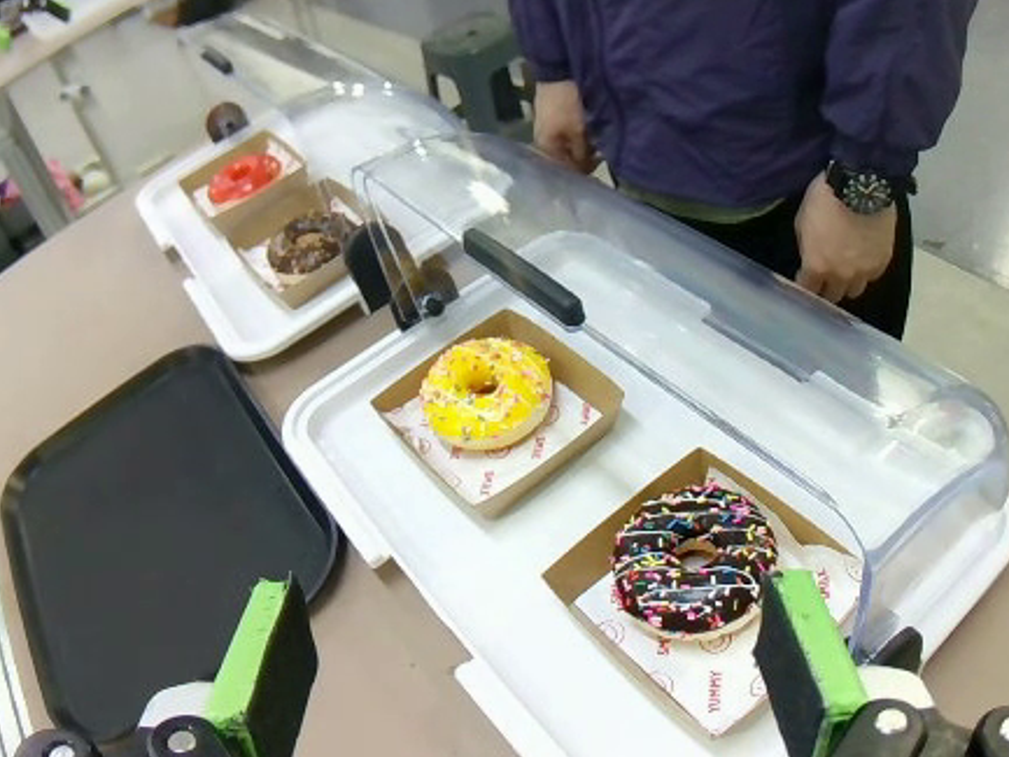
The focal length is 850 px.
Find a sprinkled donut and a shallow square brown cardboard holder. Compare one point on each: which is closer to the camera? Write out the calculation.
Sprinkled donut: at (709, 520), depth ≈ 46.7 cm
Shallow square brown cardboard holder: at (569, 366), depth ≈ 60.9 cm
Comparison: 46.7 < 60.9
Closer to the camera: sprinkled donut
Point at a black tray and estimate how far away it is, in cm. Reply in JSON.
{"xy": [150, 513], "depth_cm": 60.6}
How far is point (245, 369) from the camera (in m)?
0.71
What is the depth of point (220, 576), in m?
0.55
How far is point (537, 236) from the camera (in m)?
0.53
